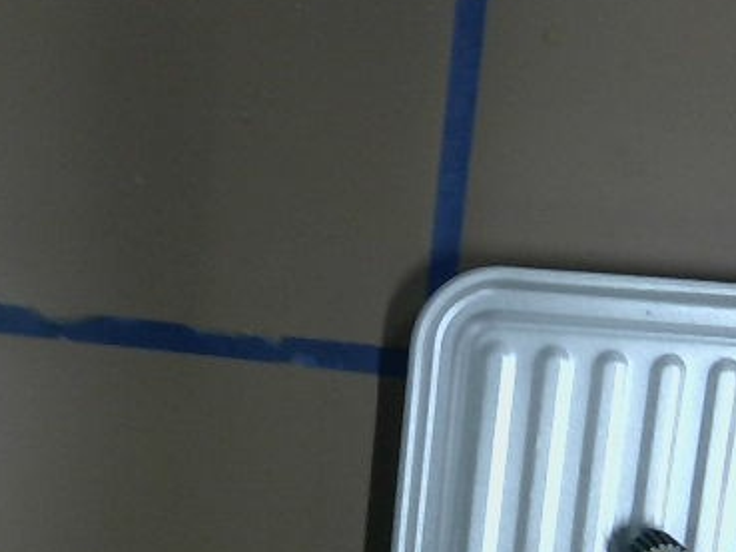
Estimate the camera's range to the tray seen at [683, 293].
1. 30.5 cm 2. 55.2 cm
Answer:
1. 30.5 cm
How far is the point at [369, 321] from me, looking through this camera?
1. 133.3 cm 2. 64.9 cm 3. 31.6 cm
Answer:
3. 31.6 cm
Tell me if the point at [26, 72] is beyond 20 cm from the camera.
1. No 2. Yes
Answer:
2. Yes
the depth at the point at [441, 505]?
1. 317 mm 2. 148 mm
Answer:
1. 317 mm
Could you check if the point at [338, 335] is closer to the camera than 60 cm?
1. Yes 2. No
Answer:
1. Yes
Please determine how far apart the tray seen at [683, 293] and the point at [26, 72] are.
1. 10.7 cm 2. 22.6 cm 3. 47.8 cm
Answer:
2. 22.6 cm
